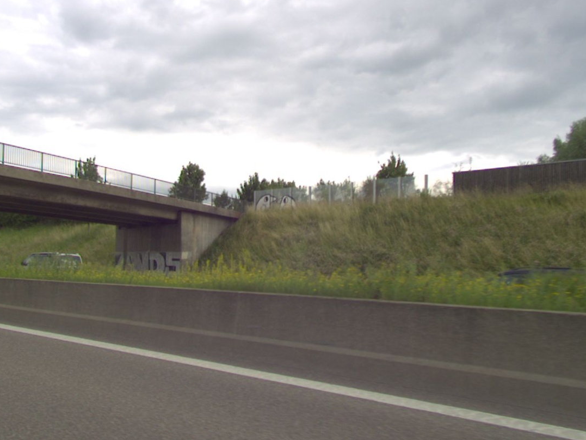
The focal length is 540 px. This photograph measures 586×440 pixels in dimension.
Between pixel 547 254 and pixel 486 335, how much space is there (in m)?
25.6

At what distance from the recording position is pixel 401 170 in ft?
251

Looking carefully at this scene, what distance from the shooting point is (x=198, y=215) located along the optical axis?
4450 cm

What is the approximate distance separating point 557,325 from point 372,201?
1435 inches

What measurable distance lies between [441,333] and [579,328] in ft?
4.28

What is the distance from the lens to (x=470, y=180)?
1515 inches

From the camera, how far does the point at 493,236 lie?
32.3 metres

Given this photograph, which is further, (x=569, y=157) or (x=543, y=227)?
(x=569, y=157)

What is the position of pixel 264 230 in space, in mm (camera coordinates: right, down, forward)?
(-2324, 795, 43483)

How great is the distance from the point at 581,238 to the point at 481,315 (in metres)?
26.5

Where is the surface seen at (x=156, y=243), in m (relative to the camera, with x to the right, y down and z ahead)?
(-11.22, 1.87, 43.67)

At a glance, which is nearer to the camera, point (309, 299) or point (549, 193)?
point (309, 299)

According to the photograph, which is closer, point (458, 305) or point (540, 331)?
point (540, 331)

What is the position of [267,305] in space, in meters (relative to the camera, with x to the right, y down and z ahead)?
(-0.36, 1.15, 7.51)

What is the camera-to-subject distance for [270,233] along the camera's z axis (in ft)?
138

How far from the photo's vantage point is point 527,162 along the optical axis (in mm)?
37027

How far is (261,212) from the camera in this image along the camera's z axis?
47211 mm

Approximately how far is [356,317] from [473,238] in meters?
27.5

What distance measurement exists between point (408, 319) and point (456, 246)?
2746 centimetres

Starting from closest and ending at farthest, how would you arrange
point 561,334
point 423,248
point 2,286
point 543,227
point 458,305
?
point 561,334
point 458,305
point 2,286
point 543,227
point 423,248

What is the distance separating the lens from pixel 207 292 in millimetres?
8152

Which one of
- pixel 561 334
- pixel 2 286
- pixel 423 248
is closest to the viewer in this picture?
pixel 561 334

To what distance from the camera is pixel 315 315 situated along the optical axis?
7034 millimetres
